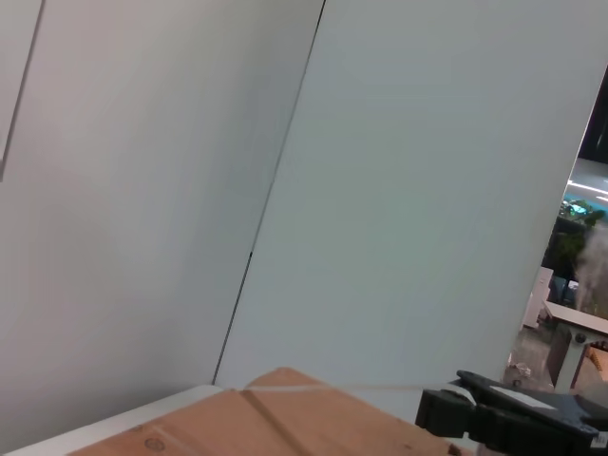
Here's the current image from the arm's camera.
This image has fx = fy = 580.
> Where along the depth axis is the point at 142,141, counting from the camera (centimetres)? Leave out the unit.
68.2
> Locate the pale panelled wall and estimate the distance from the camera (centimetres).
380,190, 80.0cm
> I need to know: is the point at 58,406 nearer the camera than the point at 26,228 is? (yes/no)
No
